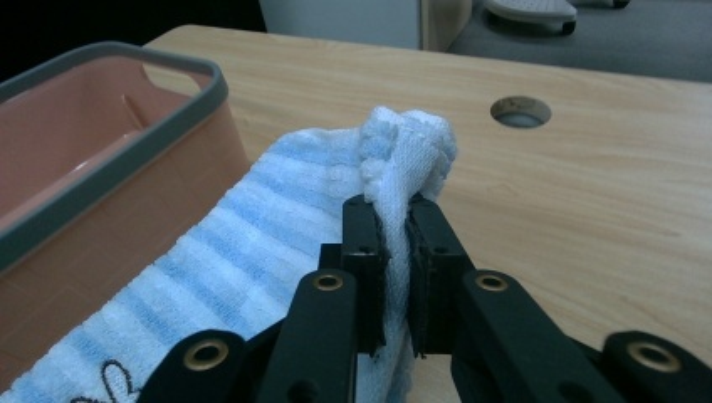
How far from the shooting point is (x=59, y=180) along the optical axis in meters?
0.34

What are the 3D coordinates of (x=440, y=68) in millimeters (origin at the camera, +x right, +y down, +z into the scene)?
(90, -140, 384)

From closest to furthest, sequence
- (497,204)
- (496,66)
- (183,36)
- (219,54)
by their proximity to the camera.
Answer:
1. (497,204)
2. (496,66)
3. (219,54)
4. (183,36)

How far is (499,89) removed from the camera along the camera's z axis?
342 mm

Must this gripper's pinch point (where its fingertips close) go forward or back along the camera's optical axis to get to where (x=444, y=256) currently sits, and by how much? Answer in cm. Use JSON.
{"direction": "back", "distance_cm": 3.7}

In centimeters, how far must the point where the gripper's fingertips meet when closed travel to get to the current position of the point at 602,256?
17.1

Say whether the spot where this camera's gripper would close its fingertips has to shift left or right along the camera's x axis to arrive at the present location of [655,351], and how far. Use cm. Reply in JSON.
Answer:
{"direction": "right", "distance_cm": 3.5}

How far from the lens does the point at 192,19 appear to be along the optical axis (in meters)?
1.36

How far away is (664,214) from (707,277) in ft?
0.15

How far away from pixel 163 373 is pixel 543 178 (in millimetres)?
267

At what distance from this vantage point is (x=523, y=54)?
1486 mm

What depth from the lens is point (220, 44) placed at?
51.4 centimetres

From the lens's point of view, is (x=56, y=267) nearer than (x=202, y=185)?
Yes

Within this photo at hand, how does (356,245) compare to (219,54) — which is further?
(219,54)

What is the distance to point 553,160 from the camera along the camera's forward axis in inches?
10.64

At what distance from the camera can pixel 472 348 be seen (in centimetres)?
6.7

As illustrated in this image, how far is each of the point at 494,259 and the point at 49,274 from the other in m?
0.25

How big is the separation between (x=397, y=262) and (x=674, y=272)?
20.2 cm

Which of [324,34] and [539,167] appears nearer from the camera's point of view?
[539,167]

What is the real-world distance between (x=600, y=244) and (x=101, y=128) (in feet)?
1.40

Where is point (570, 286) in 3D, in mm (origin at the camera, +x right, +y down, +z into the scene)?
(120, 48, 203)

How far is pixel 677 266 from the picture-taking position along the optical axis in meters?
0.20

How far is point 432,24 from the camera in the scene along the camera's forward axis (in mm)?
1378

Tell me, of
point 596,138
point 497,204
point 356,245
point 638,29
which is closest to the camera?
point 356,245

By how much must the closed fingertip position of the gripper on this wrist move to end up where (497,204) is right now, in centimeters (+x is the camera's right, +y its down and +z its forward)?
(8.9, -0.4, 13.8)

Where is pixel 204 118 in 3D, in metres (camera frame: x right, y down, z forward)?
(-0.098, -0.054, 0.236)

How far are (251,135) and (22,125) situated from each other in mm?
185
